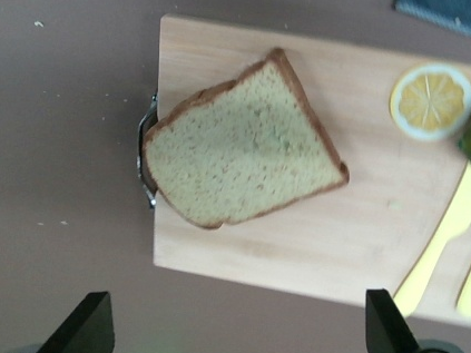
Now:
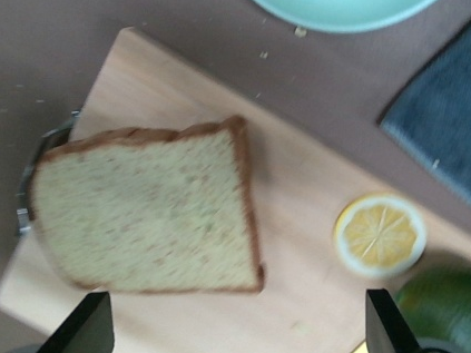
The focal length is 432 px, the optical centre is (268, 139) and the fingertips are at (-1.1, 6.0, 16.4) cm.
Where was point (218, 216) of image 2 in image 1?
[290, 133]
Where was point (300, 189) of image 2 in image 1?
[348, 88]
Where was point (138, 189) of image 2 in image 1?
[222, 136]
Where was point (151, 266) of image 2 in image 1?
[256, 192]
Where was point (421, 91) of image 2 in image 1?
out of view
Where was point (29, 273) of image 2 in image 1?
[171, 232]
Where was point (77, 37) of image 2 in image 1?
[132, 39]
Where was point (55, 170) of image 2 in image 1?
[157, 145]
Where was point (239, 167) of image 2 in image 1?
[291, 88]
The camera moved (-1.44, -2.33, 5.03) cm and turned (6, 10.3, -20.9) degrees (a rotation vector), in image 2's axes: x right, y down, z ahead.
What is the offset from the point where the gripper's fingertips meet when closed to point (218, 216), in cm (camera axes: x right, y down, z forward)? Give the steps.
Same point in image 1: (290, 133)
Lens distortion: small
With the camera's turn undone = (290, 133) rotated by (-6, -10.3, 20.9) degrees = (206, 172)
Disparity in y = 172 - 216 = -44 px
Pixels from centre = 172 - 139 = 33 px
Depth = (focal length * move down - pixels from centre * move ahead) / disparity = (432 * (-2.33) - 33 * 5.03) / (-44) = (-1006.56 - 165.99) / (-44) = -1172.55 / (-44) = 26.6 cm
Right of the camera = (x - centre x) * depth / focal length = (218 - 268) * 26.6 / 432 = -3.1 cm
Down from the camera = (y - centre y) * depth / focal length = (216 - 139) * 26.6 / 432 = 4.7 cm
Offset = (right, down, depth) - fingertips = (-3.1, 4.7, 26.6) - (-1.1, 6.0, 16.4) = (-2.0, -1.3, 10.2) cm
Is that point where the fingertips would close? no
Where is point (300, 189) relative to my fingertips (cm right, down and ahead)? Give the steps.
Same point in image 1: (348, 88)
Lens distortion: small
With the camera's turn undone = (348, 88) rotated by (-6, -10.3, 20.9) degrees = (275, 150)
Disparity in y = 150 - 189 = -39 px
Pixels from centre = 150 - 139 = 11 px
Depth = (focal length * move down - pixels from centre * move ahead) / disparity = (432 * (-2.33) - 11 * 5.03) / (-39) = (-1006.56 - 55.33) / (-39) = -1061.89 / (-39) = 27.2 cm
Right of the camera = (x - centre x) * depth / focal length = (300 - 268) * 27.2 / 432 = 2.0 cm
Down from the camera = (y - centre y) * depth / focal length = (189 - 139) * 27.2 / 432 = 3.1 cm
Offset = (right, down, depth) - fingertips = (2.0, 3.1, 27.2) - (-1.1, 6.0, 16.4) = (3.1, -2.9, 10.8) cm
Is that point where the fingertips would close? no
